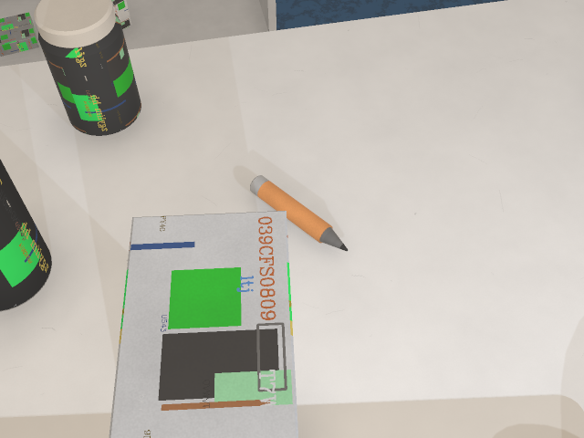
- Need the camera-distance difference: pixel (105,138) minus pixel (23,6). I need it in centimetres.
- Roughly -93.2 centimetres.
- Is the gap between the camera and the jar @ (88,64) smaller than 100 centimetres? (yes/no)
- Yes.
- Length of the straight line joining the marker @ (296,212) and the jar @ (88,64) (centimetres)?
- Roughly 18.5 centimetres.
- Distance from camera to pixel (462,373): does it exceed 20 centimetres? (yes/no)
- Yes.
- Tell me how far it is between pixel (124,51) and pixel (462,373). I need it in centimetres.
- Roughly 33.7 centimetres.
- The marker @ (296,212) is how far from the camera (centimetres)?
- Roughly 50.5 centimetres.
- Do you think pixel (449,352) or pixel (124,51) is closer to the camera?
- Pixel (449,352).
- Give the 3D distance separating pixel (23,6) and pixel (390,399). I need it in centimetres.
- Roughly 136.9 centimetres.
